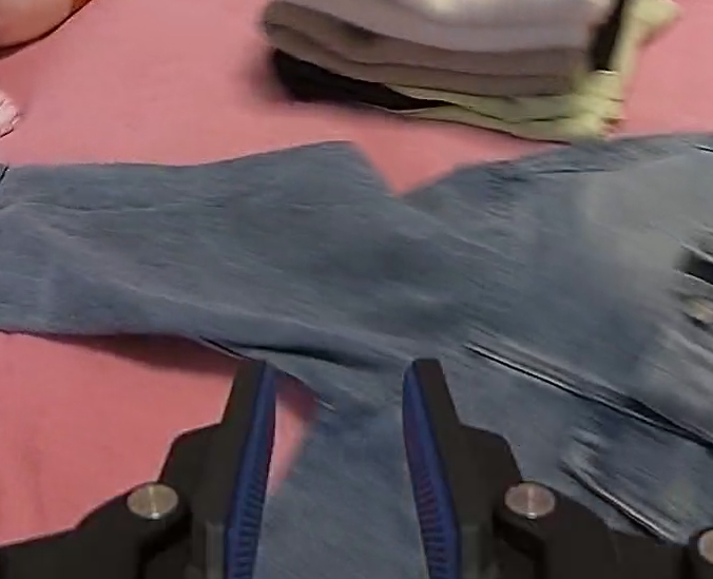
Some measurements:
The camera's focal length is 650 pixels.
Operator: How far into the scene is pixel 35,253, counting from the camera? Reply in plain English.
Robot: Somewhere near 411 millimeters.
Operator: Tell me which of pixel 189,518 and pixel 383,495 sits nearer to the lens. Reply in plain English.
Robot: Pixel 189,518 is closer to the camera.
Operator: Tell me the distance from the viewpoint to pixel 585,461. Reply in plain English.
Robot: The camera is 271 millimeters from pixel 585,461.
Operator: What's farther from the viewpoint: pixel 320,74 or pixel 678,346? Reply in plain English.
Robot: Pixel 320,74 is farther.
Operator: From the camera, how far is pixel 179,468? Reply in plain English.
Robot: 90 millimeters.
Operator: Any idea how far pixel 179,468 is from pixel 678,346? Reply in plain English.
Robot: Best guess: 277 millimeters.
